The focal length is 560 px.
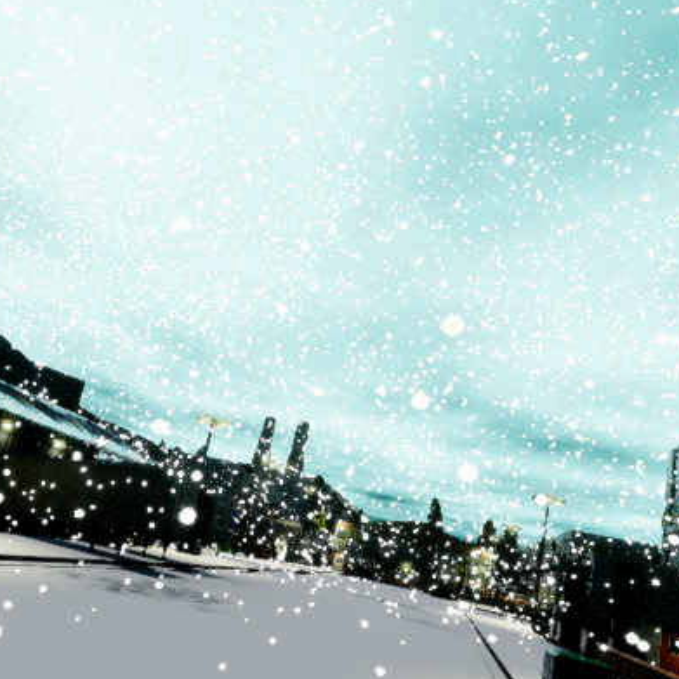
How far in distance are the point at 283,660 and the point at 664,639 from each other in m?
21.6

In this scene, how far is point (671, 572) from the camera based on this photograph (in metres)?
25.7

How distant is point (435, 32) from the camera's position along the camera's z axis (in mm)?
5852

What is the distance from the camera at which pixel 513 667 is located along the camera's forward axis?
655 inches

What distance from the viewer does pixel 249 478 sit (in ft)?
229

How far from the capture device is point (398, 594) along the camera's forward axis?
5275 cm

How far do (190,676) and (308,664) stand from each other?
3.96m

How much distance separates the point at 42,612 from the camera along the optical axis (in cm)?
1042

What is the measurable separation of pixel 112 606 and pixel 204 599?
563 cm

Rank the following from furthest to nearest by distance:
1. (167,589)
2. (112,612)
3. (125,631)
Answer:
(167,589) > (112,612) > (125,631)

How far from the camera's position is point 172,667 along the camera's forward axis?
8670mm

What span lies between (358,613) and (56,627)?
61.4ft

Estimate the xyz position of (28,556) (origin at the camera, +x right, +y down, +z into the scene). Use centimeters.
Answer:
(-1036, 725, 1660)

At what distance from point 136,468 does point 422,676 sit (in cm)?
1494

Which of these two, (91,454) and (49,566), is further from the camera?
(91,454)

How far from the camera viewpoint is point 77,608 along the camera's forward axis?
11585 millimetres

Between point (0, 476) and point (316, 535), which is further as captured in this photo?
point (316, 535)

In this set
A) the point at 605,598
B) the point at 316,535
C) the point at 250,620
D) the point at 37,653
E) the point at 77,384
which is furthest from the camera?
the point at 316,535

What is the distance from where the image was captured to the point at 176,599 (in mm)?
16336

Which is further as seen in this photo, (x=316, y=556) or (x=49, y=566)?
(x=316, y=556)

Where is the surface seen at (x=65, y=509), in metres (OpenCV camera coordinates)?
(-12.24, 7.64, 22.66)

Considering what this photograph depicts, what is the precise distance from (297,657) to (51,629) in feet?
18.4

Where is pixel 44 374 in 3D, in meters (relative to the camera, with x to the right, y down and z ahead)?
(-19.82, 2.53, 35.30)
